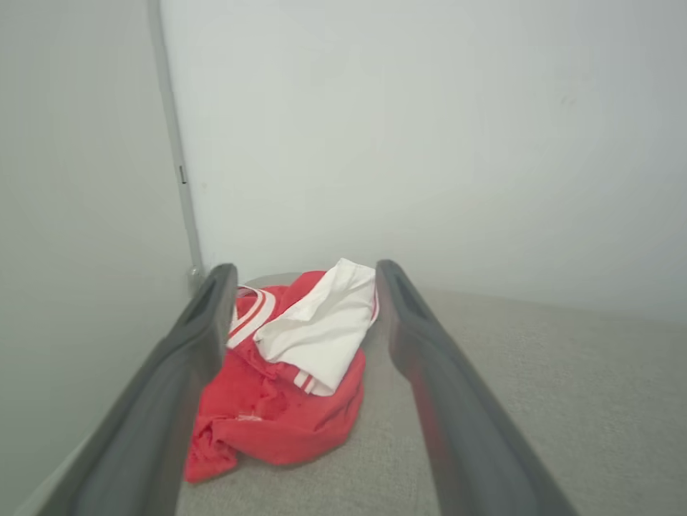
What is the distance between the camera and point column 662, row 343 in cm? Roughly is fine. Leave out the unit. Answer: 38
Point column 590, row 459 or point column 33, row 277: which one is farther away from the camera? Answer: point column 33, row 277
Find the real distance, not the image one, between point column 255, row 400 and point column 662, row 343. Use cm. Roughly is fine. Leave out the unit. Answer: 42
